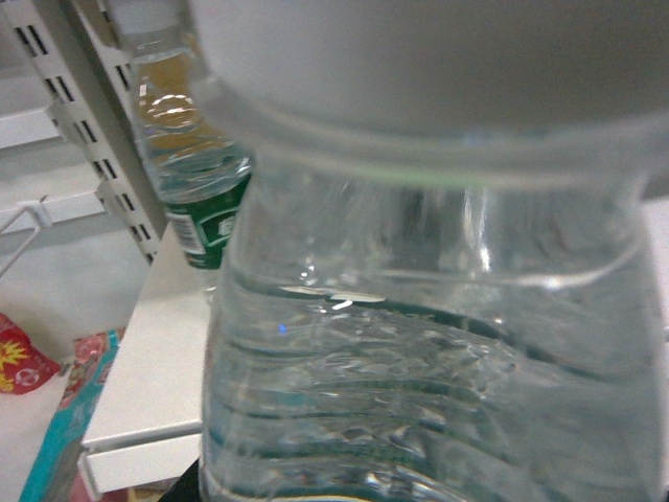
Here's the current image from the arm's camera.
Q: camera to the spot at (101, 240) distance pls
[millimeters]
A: 572 mm
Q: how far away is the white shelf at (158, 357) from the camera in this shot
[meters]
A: 0.323 m
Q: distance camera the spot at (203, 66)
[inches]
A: 8.9 in
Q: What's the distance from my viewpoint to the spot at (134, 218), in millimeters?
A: 568 mm
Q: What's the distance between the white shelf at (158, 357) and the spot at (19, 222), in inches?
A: 12.9 in
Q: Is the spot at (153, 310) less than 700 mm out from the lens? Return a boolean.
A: True
